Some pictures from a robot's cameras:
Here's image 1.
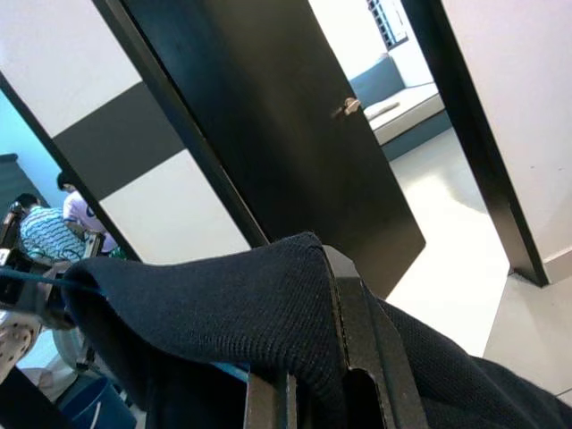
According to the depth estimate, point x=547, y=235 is 1129 millimeters from the camera.
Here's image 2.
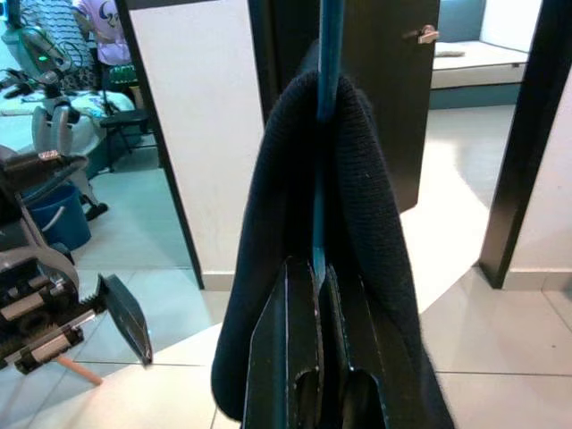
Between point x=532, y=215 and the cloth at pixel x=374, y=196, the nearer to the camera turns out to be the cloth at pixel x=374, y=196.
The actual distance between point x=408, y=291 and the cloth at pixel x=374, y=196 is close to 23 millimeters.
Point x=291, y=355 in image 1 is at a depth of 63 millimeters.
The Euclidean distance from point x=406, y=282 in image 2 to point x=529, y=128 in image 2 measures 1167 millimeters.
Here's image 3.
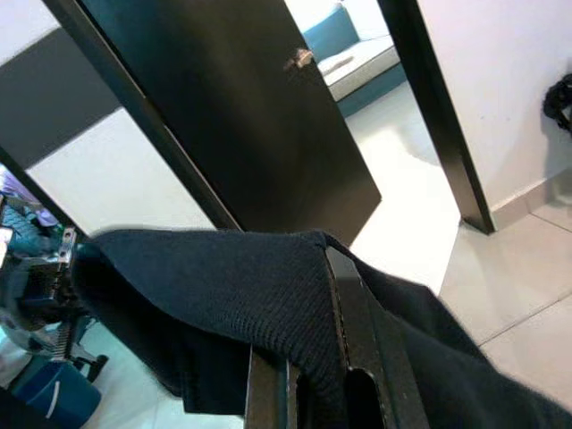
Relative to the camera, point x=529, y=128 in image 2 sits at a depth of 1015 millimeters.
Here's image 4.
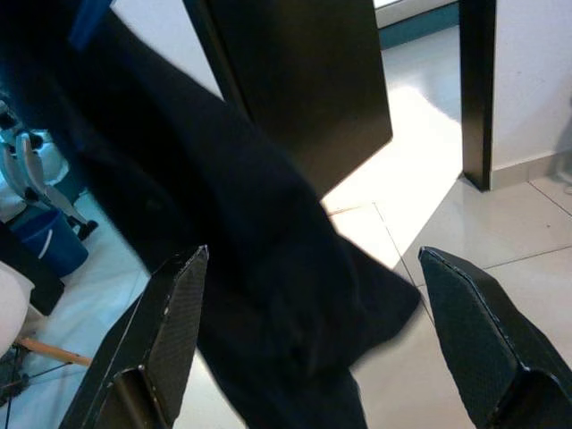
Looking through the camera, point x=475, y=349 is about 79 millimeters away.
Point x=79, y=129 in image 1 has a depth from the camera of 937 millimeters.
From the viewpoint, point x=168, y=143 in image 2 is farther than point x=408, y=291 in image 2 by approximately 971 millimeters.
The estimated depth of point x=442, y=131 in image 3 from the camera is 1143 millimeters.
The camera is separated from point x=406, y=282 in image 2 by 82 millimeters.
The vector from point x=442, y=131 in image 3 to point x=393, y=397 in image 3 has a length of 1215 millimeters.
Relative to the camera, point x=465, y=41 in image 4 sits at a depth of 1072 millimeters.
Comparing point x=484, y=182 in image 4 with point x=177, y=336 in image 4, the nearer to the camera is point x=177, y=336 in image 4.
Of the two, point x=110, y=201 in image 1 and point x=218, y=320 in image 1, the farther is point x=110, y=201 in image 1.
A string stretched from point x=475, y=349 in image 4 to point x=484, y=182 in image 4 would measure 1301 millimeters.
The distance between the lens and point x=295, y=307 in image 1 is 70 millimeters.
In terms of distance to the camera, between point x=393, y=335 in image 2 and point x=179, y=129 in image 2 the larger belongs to point x=179, y=129 in image 2.
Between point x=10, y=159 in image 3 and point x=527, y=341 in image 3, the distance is 1335 millimeters.
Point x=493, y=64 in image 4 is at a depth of 1036 millimeters.
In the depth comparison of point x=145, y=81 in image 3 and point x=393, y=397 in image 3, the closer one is point x=393, y=397 in image 3.
